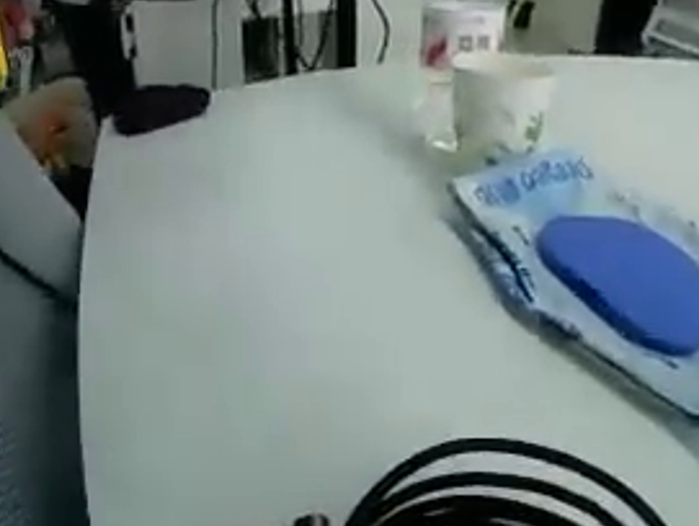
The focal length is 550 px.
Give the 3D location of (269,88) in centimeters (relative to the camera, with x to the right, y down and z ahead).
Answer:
(-9.3, -19.1, 57.7)

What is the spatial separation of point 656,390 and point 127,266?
0.928 ft

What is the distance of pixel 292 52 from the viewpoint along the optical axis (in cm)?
169.8

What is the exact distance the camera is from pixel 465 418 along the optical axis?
0.199 meters

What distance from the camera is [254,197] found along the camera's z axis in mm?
363

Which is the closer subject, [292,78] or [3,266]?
[3,266]

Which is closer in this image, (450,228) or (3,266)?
(3,266)

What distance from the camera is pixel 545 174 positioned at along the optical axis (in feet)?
1.055

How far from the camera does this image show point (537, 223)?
301 millimetres

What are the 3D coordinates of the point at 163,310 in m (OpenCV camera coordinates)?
(-0.096, 0.022, 0.268)

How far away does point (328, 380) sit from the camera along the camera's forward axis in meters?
0.222

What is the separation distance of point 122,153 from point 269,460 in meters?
0.361

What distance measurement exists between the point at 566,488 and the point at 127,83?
1.924 metres

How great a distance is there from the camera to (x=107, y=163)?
0.441 metres

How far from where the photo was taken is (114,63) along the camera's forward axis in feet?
5.471

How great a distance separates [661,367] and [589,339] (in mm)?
35

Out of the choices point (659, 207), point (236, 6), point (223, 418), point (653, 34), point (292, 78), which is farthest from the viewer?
point (653, 34)

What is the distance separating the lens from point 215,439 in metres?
0.199

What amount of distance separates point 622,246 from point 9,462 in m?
0.314

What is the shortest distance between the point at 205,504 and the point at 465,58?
1.038 ft

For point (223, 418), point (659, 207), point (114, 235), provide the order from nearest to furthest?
point (223, 418), point (659, 207), point (114, 235)

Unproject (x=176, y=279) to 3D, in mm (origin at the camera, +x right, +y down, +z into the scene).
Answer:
(-95, 7, 289)
